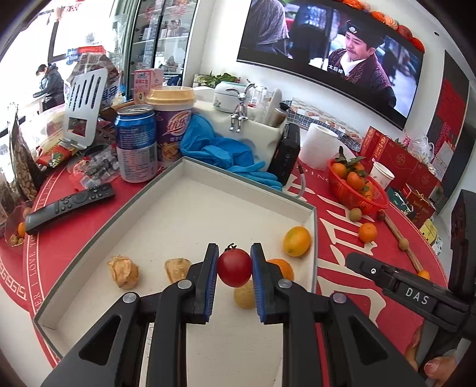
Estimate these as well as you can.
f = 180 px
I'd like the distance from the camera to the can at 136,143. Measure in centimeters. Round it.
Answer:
21 cm
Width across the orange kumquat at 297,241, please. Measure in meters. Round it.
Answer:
0.04 m
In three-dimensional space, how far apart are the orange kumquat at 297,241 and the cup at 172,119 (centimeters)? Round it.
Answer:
24 cm
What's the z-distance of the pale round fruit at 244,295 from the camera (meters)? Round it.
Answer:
0.14 m
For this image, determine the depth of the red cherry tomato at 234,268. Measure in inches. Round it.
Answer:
4 in
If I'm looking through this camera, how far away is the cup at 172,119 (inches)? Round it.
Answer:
10 in
